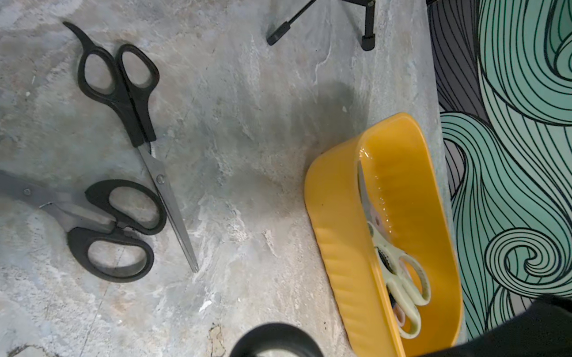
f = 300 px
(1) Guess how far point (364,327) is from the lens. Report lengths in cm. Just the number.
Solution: 29.3
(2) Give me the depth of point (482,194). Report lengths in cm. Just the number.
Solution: 64.3
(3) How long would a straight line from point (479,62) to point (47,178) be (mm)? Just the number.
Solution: 725
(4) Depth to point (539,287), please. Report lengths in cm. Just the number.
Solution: 59.2
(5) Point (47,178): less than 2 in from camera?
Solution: No
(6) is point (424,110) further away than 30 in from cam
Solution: No
